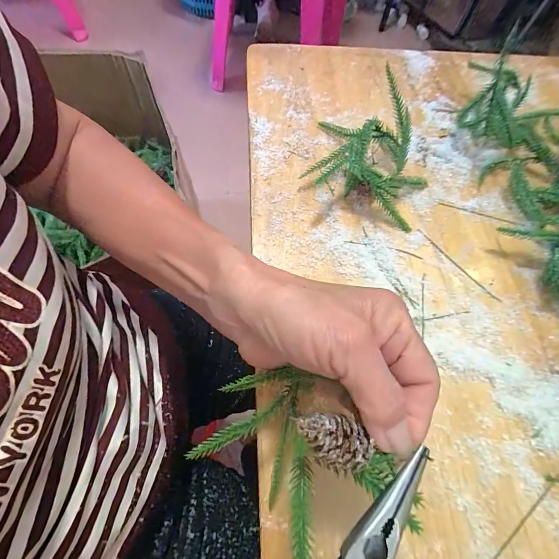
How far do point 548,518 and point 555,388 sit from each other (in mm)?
91

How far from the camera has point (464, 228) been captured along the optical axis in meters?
0.316

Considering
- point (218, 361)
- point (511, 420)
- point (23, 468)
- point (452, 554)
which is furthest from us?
point (218, 361)

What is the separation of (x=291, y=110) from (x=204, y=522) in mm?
472

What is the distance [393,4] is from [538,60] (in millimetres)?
1611

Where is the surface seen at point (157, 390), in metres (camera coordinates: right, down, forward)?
(-0.117, 0.106, 0.309)

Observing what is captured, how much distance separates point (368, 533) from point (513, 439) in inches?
6.71

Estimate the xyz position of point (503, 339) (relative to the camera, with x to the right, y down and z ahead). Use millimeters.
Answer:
(187, 50, 271)

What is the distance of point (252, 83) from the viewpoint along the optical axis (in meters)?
0.380

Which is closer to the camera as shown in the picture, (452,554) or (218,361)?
(452,554)

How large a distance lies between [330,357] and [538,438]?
0.213 metres

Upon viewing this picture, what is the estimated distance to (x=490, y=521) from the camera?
0.216 metres

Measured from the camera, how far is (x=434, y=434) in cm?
23.6

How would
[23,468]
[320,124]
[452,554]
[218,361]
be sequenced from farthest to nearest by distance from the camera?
[218,361], [320,124], [452,554], [23,468]

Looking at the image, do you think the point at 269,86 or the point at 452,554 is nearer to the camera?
the point at 452,554

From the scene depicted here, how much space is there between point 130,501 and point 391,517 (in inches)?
9.10

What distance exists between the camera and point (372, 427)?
0.466ft

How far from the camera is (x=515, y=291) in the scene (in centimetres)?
29.1

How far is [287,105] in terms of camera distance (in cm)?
37.2

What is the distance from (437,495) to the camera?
0.220 m

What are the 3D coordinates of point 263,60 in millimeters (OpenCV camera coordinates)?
(-20, -274, 406)

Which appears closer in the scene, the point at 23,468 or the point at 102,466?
the point at 23,468

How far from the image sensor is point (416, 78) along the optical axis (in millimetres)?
405
